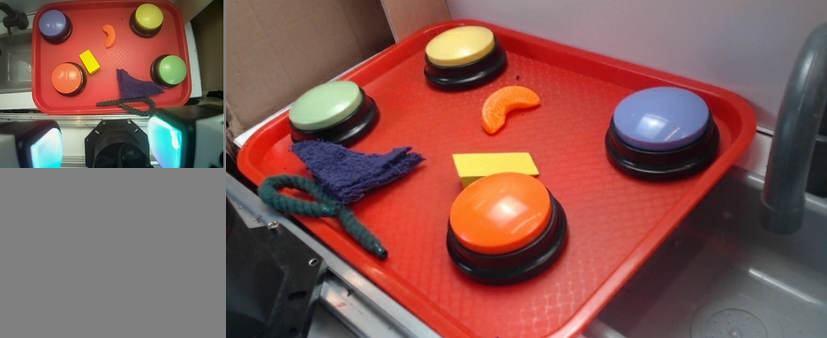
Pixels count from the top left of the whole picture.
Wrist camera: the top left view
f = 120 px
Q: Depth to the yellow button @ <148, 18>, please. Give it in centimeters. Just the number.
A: 28.0
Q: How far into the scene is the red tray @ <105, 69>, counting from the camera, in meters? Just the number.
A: 0.306
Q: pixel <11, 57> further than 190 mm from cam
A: Yes.
